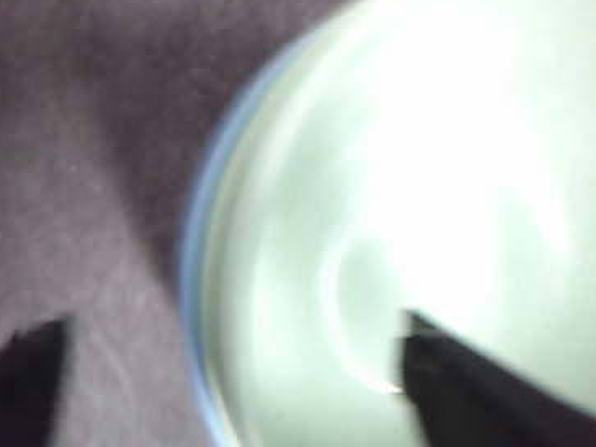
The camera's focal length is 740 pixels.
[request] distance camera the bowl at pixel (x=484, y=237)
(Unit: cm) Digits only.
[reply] 22
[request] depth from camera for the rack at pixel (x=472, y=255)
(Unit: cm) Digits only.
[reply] no rack in view
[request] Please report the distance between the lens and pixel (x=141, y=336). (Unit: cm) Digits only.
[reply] 21
